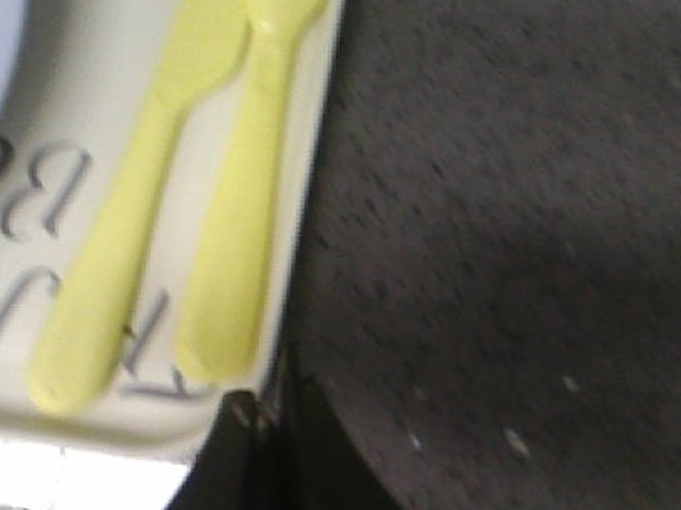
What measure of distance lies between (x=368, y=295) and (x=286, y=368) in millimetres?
32

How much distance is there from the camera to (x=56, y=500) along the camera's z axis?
221 millimetres

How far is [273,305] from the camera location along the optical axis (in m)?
0.222

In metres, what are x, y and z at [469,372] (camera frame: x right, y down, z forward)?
(0.035, 0.032, 0.235)

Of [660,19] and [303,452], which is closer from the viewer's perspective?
[303,452]

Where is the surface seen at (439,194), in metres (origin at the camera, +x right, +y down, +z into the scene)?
(0.028, -0.017, 0.236)

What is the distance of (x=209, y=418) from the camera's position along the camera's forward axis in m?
0.220

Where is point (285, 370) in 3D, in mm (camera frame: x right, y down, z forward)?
(-15, 32, 228)

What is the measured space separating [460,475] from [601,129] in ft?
0.343

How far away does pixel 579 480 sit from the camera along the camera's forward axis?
236 millimetres

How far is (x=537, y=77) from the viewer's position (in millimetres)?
240

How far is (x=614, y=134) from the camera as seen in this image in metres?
0.241

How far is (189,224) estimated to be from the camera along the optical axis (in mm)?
226

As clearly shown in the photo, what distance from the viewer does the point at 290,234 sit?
0.223m

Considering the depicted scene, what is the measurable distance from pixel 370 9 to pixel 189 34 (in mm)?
53

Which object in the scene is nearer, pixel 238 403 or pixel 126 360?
pixel 238 403

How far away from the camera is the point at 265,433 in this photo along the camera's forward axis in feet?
0.325

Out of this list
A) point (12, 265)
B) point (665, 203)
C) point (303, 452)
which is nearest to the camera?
point (303, 452)

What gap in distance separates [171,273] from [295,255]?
35 millimetres

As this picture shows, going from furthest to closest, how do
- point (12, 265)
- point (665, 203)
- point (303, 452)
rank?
1. point (665, 203)
2. point (12, 265)
3. point (303, 452)

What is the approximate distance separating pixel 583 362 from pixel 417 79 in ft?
0.299

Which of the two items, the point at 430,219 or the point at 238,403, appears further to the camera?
the point at 430,219

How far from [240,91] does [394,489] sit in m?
0.118
